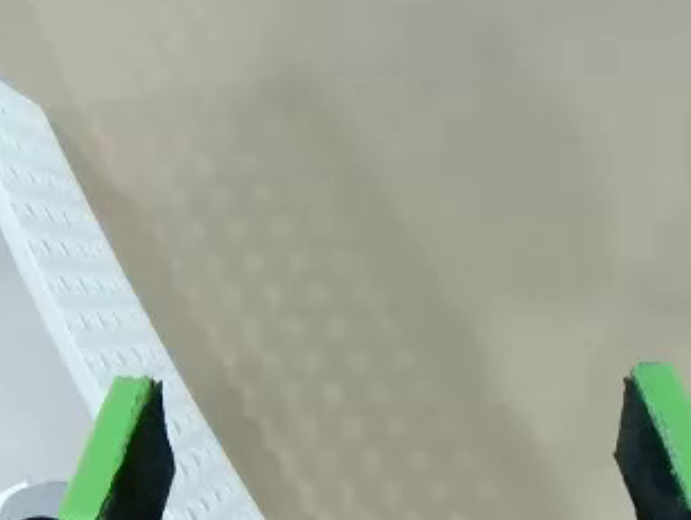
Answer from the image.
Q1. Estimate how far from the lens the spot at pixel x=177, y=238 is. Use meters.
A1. About 0.267 meters.

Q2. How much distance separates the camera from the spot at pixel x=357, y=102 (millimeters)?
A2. About 257 millimeters.

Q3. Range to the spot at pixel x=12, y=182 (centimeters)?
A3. About 20.8 centimeters.

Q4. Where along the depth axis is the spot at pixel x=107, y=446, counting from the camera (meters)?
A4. About 0.117 meters.

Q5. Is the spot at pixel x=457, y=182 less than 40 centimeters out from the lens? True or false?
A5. True.

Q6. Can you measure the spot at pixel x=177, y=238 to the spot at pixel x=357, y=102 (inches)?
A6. About 2.9 inches.

